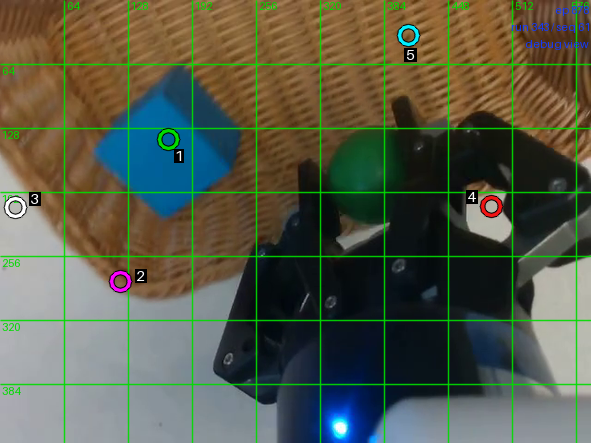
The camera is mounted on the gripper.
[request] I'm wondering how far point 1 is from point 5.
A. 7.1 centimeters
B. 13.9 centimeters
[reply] B
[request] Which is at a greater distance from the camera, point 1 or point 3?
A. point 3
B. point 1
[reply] A
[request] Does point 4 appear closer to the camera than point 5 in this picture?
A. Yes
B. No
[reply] B
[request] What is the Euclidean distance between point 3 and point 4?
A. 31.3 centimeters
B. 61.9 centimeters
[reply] A
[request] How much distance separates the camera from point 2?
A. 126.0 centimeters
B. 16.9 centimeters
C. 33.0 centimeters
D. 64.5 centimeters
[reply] C
